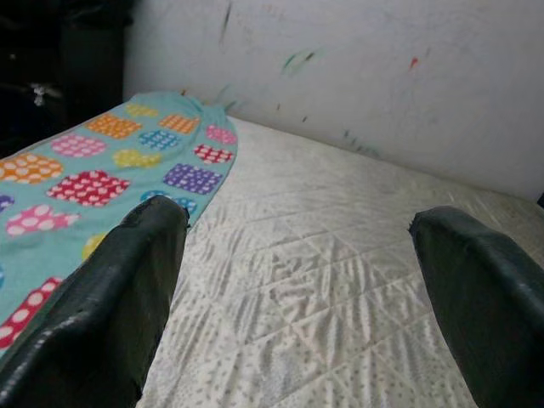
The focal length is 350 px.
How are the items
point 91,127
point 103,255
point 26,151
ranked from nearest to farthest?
1. point 103,255
2. point 26,151
3. point 91,127

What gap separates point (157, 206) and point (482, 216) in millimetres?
1247

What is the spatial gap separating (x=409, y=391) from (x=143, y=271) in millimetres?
544

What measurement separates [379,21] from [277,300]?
103.7 cm

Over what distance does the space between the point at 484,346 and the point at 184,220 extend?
0.251 feet

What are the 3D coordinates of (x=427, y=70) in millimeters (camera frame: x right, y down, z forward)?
(543, -459, 1212)

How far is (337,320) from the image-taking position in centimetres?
57.6

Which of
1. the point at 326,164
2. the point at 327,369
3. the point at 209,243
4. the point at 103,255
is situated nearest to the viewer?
the point at 103,255

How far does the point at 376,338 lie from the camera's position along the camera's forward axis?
56.2cm

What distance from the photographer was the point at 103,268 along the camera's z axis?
0.062 meters

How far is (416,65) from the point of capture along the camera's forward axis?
1.210 m

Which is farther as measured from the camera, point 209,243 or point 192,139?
point 192,139

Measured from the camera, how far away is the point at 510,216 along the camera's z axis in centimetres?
117.0

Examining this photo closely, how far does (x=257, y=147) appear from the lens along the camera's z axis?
45.02 inches

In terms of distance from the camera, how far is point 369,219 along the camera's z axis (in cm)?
90.9

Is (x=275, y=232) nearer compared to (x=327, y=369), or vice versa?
(x=327, y=369)

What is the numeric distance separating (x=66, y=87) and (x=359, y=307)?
1080mm

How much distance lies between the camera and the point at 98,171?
0.779m

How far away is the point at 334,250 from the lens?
0.747 meters

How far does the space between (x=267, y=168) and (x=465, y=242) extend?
952 mm

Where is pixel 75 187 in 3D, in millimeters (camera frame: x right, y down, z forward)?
(-411, -27, 712)

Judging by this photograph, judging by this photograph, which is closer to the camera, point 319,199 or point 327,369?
point 327,369

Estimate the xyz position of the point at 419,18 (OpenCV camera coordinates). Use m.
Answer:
(0.488, -0.608, 1.147)
